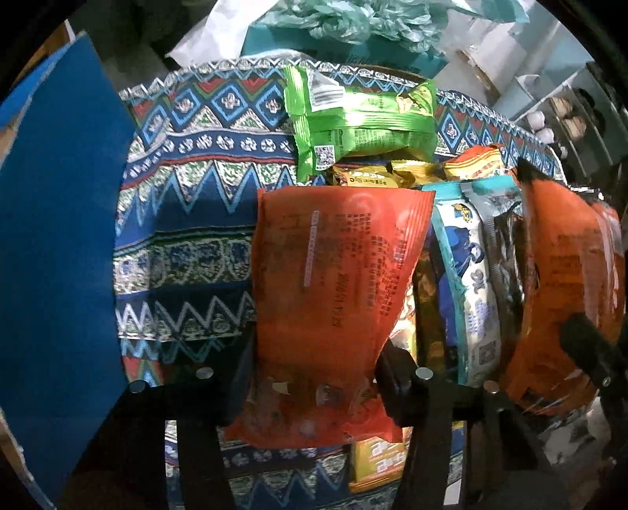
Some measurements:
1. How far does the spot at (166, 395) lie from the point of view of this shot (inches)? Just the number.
2.5
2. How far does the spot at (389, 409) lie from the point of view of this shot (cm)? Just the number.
7.2
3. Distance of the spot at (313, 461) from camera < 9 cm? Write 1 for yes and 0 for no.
0
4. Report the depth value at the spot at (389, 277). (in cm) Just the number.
9.5
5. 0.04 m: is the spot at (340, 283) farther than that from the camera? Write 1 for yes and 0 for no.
1
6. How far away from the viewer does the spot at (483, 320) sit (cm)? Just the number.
11.4
